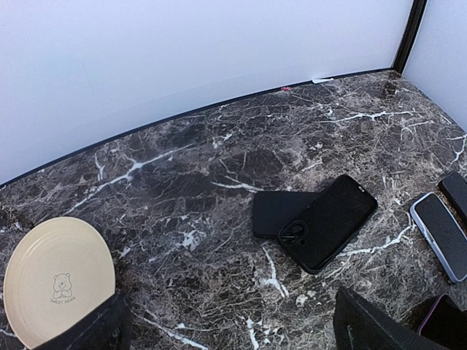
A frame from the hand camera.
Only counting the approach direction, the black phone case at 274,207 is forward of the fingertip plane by 227 mm.
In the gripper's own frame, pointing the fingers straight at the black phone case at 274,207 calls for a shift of 60 mm right and 88 mm down.
